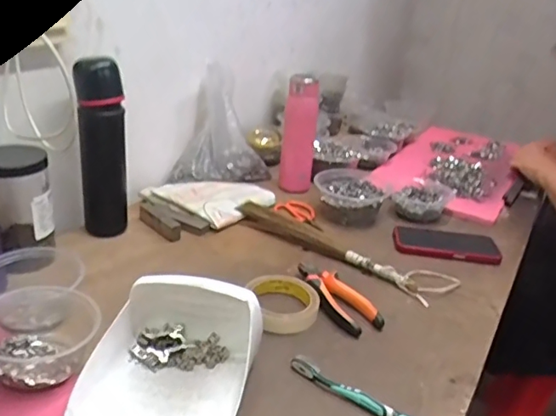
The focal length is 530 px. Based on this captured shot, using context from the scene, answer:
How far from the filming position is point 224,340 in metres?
0.599

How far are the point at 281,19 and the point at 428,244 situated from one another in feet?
2.324

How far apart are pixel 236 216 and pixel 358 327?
1.054ft

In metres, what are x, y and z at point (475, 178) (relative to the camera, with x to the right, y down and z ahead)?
(0.445, -0.066, 1.197)

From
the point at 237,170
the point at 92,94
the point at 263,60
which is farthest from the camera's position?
the point at 263,60

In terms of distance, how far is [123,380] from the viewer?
53.7 cm

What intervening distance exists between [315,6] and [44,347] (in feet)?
3.644

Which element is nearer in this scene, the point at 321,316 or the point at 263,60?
the point at 321,316

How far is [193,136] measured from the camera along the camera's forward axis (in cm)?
102.4

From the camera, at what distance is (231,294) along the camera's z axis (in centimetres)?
54.9

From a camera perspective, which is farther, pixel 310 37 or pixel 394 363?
pixel 310 37

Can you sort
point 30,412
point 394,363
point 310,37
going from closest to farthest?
point 30,412 → point 394,363 → point 310,37

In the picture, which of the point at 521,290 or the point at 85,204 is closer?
the point at 85,204

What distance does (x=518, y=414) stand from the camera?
1.324 metres

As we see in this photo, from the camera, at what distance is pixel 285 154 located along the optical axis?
1.056m

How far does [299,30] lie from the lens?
54.64 inches

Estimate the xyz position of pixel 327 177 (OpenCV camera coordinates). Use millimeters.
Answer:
(92, -57, 983)

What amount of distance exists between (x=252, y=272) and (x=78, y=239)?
0.885 ft

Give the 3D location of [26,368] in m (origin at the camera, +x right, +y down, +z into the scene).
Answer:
(-0.240, 0.154, 0.507)

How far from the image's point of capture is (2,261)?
605mm

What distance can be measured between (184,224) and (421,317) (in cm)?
38.3

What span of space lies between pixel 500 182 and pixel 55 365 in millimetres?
979

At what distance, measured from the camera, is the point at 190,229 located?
2.750 feet
